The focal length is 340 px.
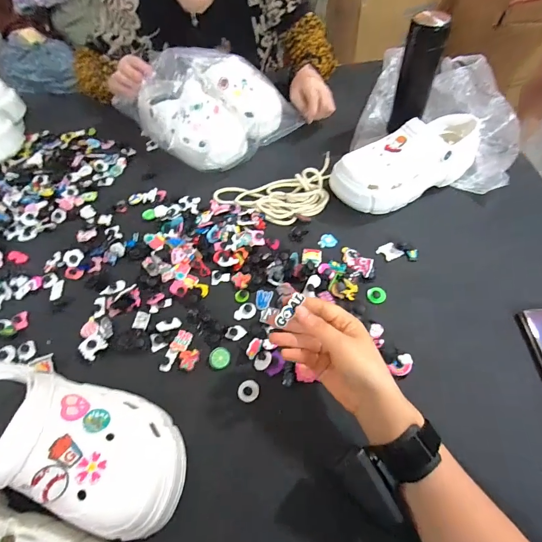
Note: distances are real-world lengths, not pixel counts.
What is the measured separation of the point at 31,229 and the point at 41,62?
215.8 cm

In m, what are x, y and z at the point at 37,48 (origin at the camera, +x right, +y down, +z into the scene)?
(-1.405, -1.342, 2.033)

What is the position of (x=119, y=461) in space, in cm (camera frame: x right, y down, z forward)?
(-13.9, 17.5, 31.8)

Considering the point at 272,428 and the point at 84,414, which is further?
the point at 272,428

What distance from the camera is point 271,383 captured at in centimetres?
41.7

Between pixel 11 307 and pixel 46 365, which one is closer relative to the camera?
pixel 46 365

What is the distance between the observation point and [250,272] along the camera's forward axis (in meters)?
0.503

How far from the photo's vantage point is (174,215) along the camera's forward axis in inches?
22.49

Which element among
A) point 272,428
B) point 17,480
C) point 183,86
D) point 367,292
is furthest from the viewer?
point 183,86

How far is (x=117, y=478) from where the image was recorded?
310 mm

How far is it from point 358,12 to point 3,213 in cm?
177.8

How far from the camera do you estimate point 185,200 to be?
0.596 metres

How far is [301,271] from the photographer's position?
48.6 centimetres

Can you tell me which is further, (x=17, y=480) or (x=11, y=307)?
(x=11, y=307)

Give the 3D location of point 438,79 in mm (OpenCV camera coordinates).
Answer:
(358, -409, 697)

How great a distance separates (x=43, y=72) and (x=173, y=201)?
2.233 meters

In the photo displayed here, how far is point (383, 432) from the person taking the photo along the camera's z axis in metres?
0.308

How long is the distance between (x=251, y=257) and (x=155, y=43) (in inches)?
26.19

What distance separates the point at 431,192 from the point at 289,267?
0.297m

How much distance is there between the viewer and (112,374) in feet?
1.425

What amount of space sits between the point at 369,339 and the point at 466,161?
1.318 ft

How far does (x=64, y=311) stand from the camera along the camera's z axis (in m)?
0.498

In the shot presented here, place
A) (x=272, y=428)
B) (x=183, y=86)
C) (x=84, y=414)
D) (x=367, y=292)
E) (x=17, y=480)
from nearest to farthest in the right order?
(x=17, y=480) → (x=84, y=414) → (x=272, y=428) → (x=367, y=292) → (x=183, y=86)
